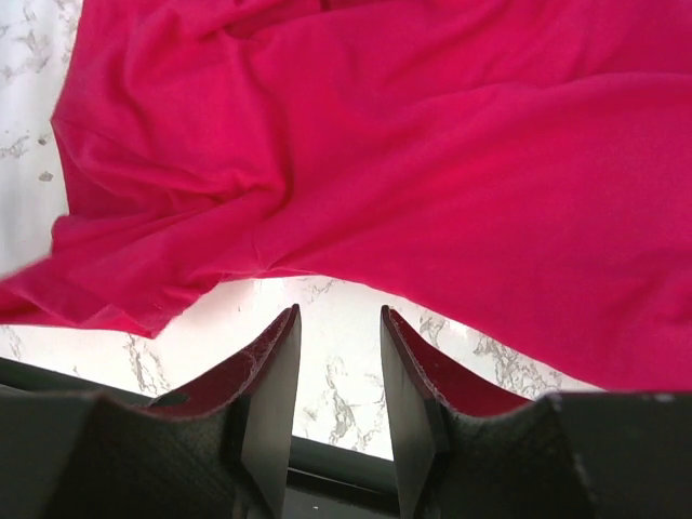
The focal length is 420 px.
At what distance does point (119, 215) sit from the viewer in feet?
0.903

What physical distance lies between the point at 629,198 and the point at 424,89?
5.17 inches

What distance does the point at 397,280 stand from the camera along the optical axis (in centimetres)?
25.4

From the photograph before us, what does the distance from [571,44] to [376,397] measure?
0.237 m

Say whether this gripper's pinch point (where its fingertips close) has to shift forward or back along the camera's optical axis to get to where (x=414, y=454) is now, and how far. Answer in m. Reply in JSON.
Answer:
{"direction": "back", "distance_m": 0.068}

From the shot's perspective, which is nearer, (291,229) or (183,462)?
(183,462)

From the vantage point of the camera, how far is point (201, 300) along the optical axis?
285mm

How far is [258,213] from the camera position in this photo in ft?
0.849

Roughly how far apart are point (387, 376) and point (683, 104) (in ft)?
0.754

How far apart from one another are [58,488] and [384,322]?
0.366 ft

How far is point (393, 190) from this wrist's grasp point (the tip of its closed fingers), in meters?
0.121

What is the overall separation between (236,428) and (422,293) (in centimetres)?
19.9

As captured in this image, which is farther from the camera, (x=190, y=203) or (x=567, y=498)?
(x=190, y=203)

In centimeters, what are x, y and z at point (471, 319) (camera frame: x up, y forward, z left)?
(-3.5, 24.9, -7.6)

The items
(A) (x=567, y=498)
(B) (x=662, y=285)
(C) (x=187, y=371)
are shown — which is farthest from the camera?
(C) (x=187, y=371)

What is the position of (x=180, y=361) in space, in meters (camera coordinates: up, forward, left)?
(-0.070, 0.291, 0.113)

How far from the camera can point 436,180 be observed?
0.246 m

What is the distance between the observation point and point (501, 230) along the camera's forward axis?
0.247m

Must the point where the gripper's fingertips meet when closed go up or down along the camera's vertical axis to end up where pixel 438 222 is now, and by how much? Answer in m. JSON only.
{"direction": "up", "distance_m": 0.043}

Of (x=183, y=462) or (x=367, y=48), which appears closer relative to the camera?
(x=183, y=462)

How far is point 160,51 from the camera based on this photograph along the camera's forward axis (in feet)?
0.845

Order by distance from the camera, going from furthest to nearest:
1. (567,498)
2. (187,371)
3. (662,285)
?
(187,371), (662,285), (567,498)

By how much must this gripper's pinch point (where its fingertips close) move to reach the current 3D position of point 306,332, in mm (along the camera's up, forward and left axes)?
(-26, 126, 22)

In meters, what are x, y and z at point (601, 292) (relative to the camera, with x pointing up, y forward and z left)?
(-0.018, 0.240, -0.148)

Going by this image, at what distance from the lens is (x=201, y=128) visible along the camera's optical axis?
0.860 feet

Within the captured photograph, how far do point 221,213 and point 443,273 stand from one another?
138mm

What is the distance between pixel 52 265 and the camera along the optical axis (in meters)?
0.252
